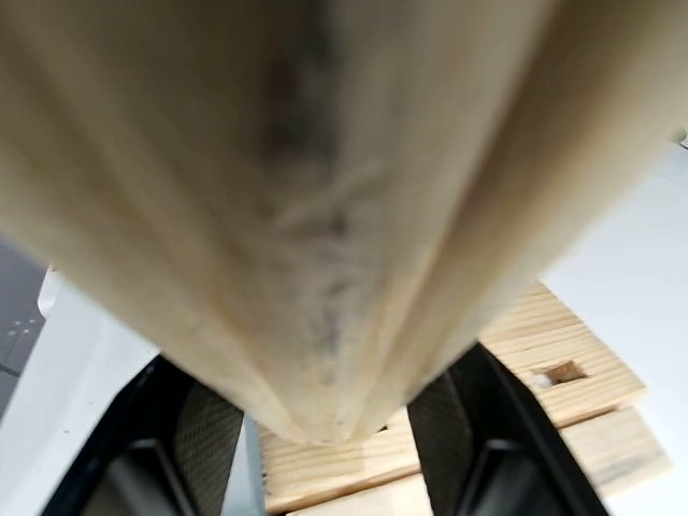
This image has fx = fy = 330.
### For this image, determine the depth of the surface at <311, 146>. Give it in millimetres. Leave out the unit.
38

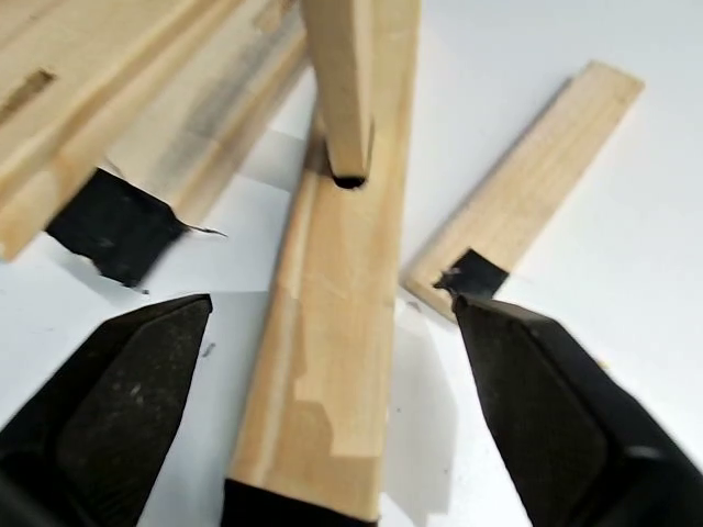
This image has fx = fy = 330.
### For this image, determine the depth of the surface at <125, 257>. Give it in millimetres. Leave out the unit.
113

